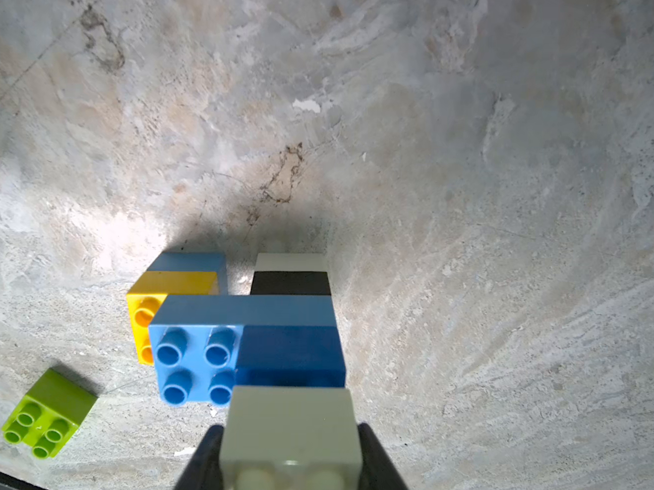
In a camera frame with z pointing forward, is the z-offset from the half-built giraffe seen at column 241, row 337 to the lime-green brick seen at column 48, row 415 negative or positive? positive
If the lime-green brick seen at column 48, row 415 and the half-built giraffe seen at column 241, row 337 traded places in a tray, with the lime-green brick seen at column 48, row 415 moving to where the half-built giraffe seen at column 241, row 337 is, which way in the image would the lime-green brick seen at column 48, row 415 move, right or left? right
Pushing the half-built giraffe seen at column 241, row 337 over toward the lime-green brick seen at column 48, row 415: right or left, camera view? left
